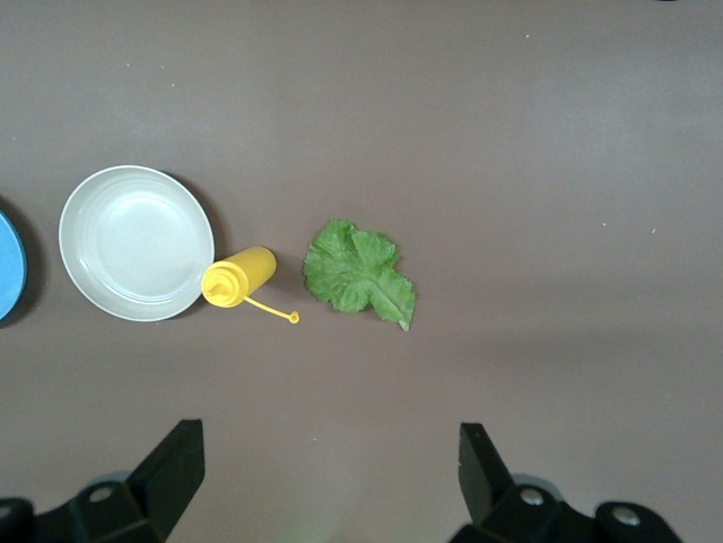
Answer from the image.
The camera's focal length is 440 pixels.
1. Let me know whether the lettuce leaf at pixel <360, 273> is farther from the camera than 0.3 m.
yes
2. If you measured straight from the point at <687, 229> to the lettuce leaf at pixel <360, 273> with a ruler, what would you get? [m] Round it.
The actual distance between the point at <687, 229> and the lettuce leaf at pixel <360, 273> is close to 0.42 m.
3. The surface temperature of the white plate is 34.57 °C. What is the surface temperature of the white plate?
The surface temperature of the white plate is 34.57 °C.
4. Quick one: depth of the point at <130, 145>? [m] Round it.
Seen from the camera, the point at <130, 145> lies at a depth of 0.55 m.
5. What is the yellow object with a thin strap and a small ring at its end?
It is a squeeze bottle, like the kind used for mustard.
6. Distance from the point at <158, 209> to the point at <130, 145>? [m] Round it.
In the real scene, the point at <130, 145> and the point at <158, 209> are separated by 0.09 m, point to point.
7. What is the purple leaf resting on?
The leaf is actually green, and it is resting on a plain grayish-brown surface.
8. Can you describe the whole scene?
A white round plate, a yellow squeeze bottle and a green leaf sit on a plain grayish-brown surface, with part of a blue round object at the left edge. Two black gripper fingers reach in from the bottom of the view.
